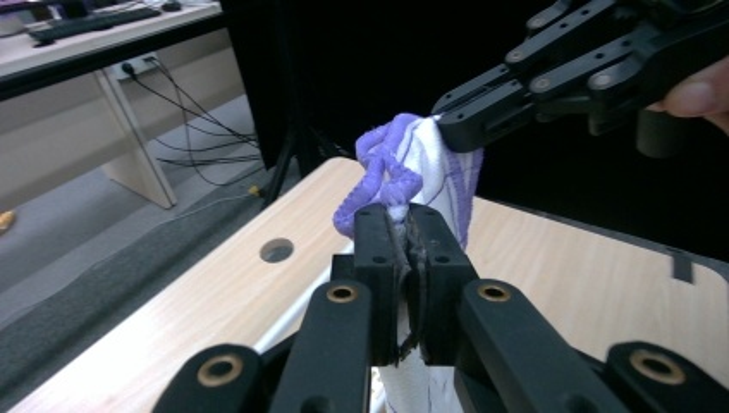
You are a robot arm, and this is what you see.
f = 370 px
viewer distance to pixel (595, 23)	7 inches
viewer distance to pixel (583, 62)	7 inches
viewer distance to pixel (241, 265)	21 inches
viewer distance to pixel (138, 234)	63 inches
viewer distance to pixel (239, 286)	19 inches
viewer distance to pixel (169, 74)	58 inches
